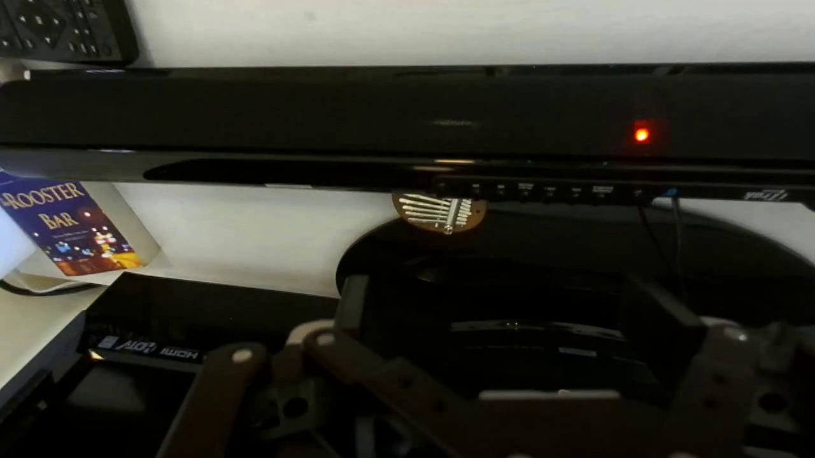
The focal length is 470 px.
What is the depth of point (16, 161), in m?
0.310
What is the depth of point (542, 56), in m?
0.285
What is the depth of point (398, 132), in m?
0.258
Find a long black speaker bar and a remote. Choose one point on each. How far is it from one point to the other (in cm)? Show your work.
Long black speaker bar: at (584, 134), depth ~ 23.9 cm
Remote: at (60, 30), depth ~ 30.7 cm
Offset in the image plane ~ 32.9 cm
Depth offset = 30.7 - 23.9 = 6.8 cm
Distance = sqrt(offset in the image plane**2 + depth offset**2) = sqrt(32.9**2 + 6.8**2) = 33.6 cm
